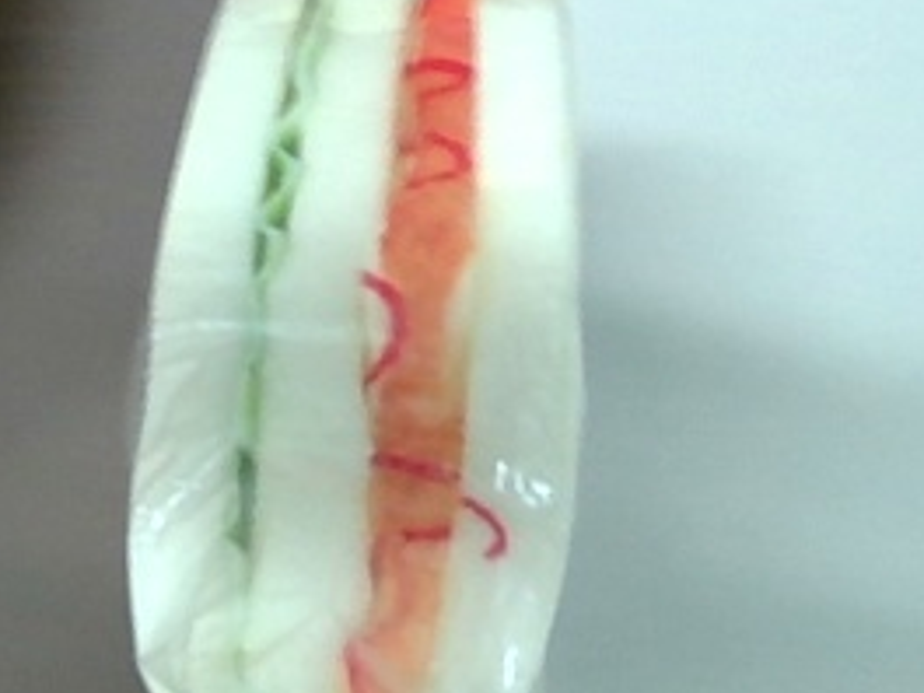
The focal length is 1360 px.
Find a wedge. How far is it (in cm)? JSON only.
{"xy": [362, 432], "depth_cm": 13.0}
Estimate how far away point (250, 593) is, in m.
0.13
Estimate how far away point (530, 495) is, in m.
0.13
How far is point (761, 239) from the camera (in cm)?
33.0
